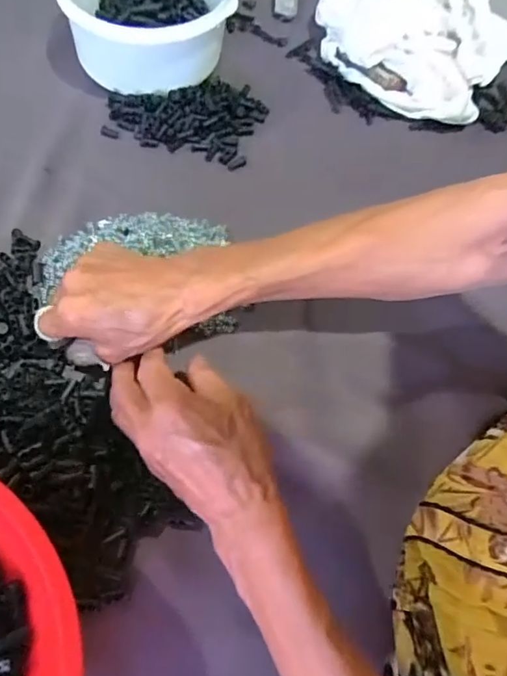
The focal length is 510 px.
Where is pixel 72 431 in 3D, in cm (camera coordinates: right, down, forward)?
(-12.6, 6.5, 33.5)

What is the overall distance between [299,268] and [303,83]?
1.030 ft

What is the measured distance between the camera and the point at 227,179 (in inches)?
19.58

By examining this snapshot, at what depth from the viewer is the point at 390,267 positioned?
0.337 meters

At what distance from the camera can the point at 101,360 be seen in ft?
1.118

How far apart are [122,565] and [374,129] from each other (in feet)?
1.545

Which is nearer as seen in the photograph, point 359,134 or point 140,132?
point 140,132

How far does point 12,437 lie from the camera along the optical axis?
12.85 inches

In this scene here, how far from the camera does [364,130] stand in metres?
0.548

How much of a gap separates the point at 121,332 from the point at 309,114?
33.7 centimetres

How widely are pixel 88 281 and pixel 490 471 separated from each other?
0.909 ft

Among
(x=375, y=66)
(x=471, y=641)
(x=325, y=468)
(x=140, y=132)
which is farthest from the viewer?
(x=375, y=66)

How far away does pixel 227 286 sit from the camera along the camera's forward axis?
32.5cm

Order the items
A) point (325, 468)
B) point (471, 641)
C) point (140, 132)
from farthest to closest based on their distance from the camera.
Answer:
point (140, 132), point (325, 468), point (471, 641)

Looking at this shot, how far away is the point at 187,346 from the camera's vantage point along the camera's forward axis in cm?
39.6

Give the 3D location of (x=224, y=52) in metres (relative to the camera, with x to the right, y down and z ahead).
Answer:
(-0.036, -0.296, 0.553)

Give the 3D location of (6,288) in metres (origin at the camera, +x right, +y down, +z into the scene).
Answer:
(-0.195, -0.039, 0.380)

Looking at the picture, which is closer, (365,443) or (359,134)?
(365,443)

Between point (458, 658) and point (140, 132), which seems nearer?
point (458, 658)

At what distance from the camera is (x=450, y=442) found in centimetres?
39.4

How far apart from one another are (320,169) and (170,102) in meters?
0.159

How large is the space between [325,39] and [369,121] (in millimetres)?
102

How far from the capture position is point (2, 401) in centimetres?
33.9
